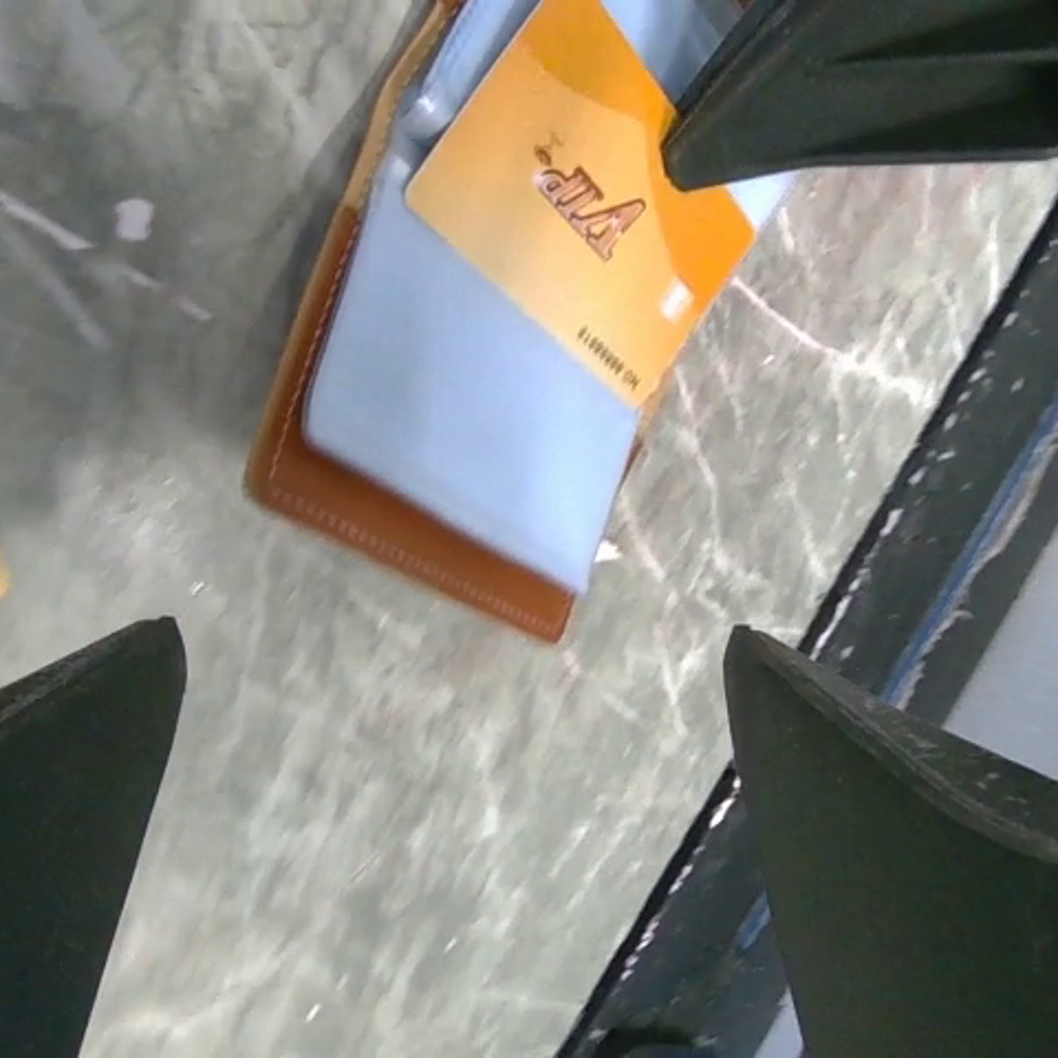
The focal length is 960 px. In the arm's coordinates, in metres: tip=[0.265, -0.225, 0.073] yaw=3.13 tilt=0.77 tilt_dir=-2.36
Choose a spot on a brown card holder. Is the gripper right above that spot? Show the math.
Brown card holder: at (300, 483)
Spot straight below the gripper: (281, 519)
Error right in the picture ~ -0.007 m
Error up in the picture ~ 0.018 m
Picture right, in the arm's axes = (cos(yaw), sin(yaw)) = (cos(3.13), sin(3.13)) = (-1.000, 0.012)
Picture up, in the arm's axes = (-sin(yaw), cos(yaw)) = (-0.012, -1.000)
Move = error right * picture right + error up * picture up = -0.007 * (-1.000, 0.012) + 0.018 * (-0.012, -1.000) = (0.007, -0.018) m
New position = tip + move = (0.265, -0.225) + (0.007, -0.018) = (0.272, -0.243) m
Length of the move = sqrt(0.007**2 + (-0.018)**2) = 0.019 m
Lined up (within 0.02 m)? 0.019 < 0.02, so yes
